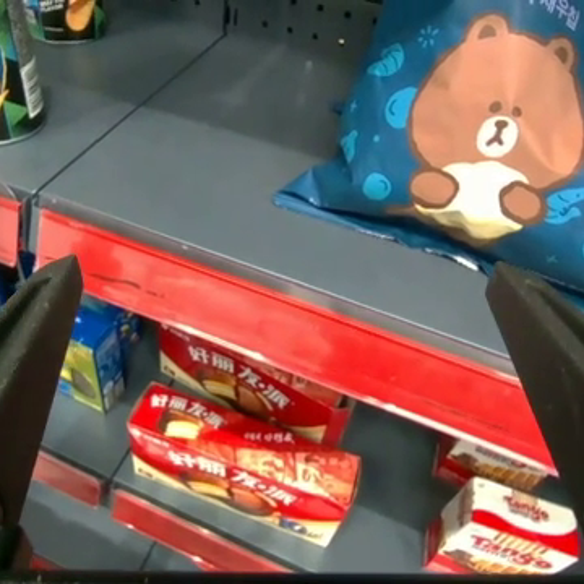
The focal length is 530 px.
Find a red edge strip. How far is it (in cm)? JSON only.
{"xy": [395, 373], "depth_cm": 26.6}
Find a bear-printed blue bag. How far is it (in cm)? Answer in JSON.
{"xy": [529, 107], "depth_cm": 23.8}
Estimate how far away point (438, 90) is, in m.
0.25
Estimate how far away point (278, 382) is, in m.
0.57
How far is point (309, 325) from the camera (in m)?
0.27
